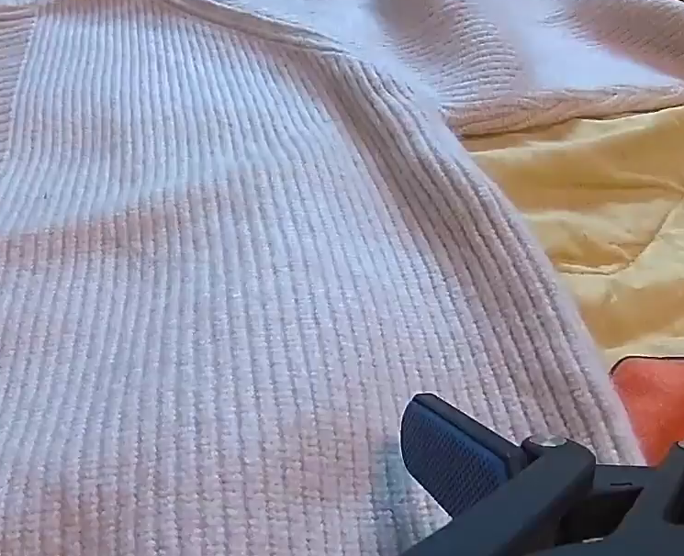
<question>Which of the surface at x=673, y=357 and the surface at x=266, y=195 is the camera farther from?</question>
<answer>the surface at x=266, y=195</answer>
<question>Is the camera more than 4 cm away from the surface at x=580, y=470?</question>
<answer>yes</answer>
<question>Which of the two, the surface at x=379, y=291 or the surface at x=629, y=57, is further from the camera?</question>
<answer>the surface at x=629, y=57</answer>
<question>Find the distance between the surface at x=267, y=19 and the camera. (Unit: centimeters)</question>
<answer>33.5 cm</answer>
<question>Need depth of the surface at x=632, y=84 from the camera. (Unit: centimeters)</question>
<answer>32.6 cm</answer>
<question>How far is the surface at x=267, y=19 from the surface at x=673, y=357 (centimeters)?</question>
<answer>25.4 cm</answer>
